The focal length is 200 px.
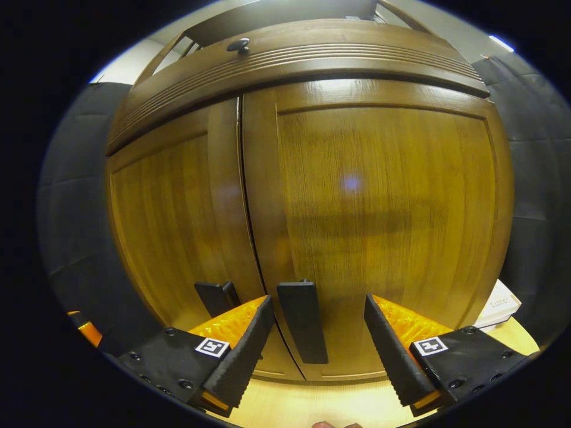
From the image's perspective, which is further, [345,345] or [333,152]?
[345,345]

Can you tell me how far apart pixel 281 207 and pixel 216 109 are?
0.132 m

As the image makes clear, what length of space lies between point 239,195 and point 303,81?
5.25 inches

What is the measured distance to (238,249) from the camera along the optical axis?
7.15 inches

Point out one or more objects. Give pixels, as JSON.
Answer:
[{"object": "white box", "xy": [499, 306]}]

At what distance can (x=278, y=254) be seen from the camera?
0.566 feet

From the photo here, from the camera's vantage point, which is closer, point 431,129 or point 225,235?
point 431,129

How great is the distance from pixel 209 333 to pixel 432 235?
19.5cm

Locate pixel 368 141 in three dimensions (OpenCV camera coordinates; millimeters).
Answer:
(64, -68, 132)

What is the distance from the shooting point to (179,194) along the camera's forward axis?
0.185m

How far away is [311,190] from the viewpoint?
0.153 m

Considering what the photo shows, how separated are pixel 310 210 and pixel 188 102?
19.6cm

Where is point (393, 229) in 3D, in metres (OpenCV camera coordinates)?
(0.091, 0.015, 0.142)

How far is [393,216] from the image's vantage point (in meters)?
0.140

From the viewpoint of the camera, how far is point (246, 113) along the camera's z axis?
5.94 inches

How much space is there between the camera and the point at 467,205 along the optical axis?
116mm

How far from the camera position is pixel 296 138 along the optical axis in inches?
5.75
